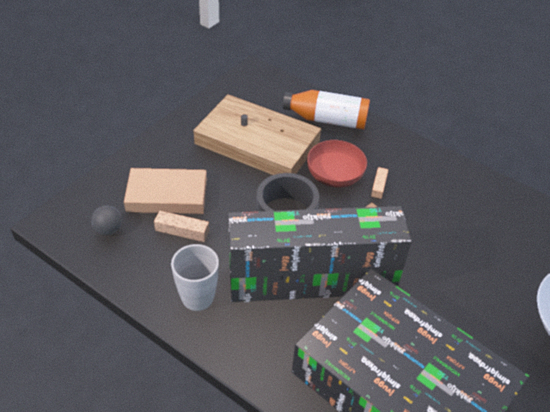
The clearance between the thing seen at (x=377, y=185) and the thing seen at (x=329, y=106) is 3.8 inches.
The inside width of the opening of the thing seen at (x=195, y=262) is 2.2 inches.
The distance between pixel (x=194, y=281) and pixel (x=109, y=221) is 7.6 inches.
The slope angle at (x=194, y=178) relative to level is 0 deg.
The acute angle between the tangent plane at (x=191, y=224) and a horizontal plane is 1 deg.
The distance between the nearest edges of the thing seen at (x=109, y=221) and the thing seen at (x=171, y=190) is 0.8 inches.
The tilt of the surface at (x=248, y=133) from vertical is 90 deg.
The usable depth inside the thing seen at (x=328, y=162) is 0.8 inches.
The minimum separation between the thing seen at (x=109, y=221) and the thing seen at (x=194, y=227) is 1.9 inches.
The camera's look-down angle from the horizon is 47 deg.
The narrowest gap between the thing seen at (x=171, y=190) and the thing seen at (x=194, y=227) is 0.6 inches.
